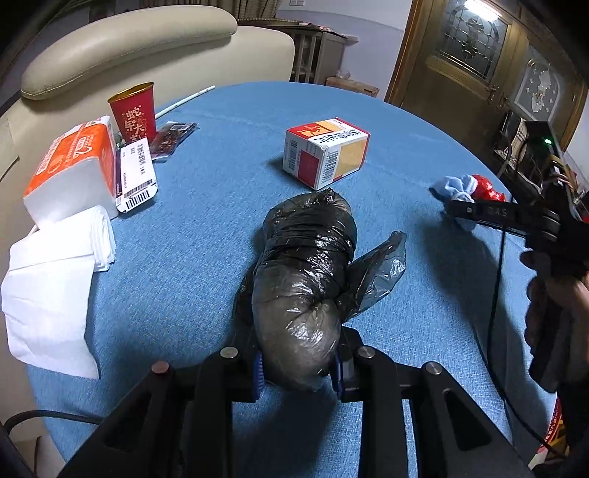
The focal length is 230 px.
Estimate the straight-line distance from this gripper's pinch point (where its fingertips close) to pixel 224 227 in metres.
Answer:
0.086

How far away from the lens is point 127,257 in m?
0.142

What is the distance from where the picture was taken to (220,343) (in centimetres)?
12.0

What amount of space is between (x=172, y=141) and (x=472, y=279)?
37.2 cm

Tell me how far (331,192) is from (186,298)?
114 mm

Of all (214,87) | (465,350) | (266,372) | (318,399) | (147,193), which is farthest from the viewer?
(214,87)

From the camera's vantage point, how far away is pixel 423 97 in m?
1.648

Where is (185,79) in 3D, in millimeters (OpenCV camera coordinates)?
(-241, -385, 350)

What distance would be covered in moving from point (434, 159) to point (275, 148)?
10.75 inches

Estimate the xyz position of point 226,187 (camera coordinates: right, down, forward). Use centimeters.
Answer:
(-6.2, -6.0, 19.6)

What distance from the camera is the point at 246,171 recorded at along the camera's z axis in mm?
213

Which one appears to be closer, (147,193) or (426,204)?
(147,193)

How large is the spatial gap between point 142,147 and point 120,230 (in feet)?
0.361

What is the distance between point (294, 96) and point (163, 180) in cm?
34.1

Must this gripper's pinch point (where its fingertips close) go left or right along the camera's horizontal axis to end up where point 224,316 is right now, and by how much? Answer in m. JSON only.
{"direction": "left", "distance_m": 0.042}

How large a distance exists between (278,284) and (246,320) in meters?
0.049

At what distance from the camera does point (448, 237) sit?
198 millimetres

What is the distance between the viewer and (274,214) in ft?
0.442

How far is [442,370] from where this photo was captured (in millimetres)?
60

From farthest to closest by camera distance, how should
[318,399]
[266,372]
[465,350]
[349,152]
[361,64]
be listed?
[361,64] → [349,152] → [465,350] → [318,399] → [266,372]

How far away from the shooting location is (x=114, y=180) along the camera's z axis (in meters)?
0.163

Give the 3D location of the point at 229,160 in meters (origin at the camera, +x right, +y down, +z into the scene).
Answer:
(-0.070, -0.100, 0.224)

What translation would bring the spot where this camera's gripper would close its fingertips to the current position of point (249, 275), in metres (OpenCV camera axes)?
(-0.029, -0.020, 0.016)

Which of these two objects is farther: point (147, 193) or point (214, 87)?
point (214, 87)

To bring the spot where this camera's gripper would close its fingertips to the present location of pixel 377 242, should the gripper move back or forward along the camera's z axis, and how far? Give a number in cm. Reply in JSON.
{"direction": "forward", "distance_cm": 4.9}

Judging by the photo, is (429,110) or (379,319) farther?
(429,110)

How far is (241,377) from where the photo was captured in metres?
0.070
